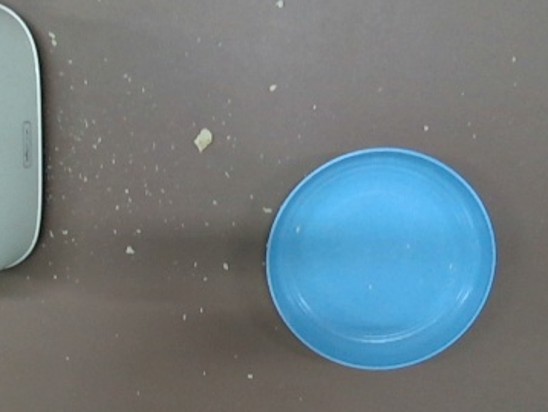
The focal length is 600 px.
**How far away does the surface at [106, 124] sit from the point where this was shot? Reply in plain English.**
Looking through the camera, the surface at [106, 124] is about 52.2cm away.

**Tell me the distance between the surface at [455, 100] and the surface at [415, 80]. Reply in plain English.**
The straight-line distance between the surface at [455, 100] and the surface at [415, 80] is 3.9cm.

**Distance, the surface at [207, 201] to the surface at [230, 2]? Reply in plain English.**
From the surface at [207, 201] to the surface at [230, 2] it is 17.2cm.

**So how far away from us is the surface at [207, 201] in this picture? Reply in plain English.**
The z-distance from the camera to the surface at [207, 201] is 53.3cm.

**does the surface at [190, 52] sit further than 100cm away from the lens
(Y/N)**
N.

**If I'm looking through this camera, how far away is the surface at [455, 100]? Reply in plain English.**
Along the camera's viewing axis, the surface at [455, 100] is 51.6cm out.

**What is the distance between the surface at [201, 132] and the surface at [106, 124], measured point to point? Reply in plain English.**
The actual distance between the surface at [201, 132] and the surface at [106, 124] is close to 8.4cm.

**Range to the surface at [415, 80]? Reply in plain English.**
The depth at the surface at [415, 80] is 51.4cm.

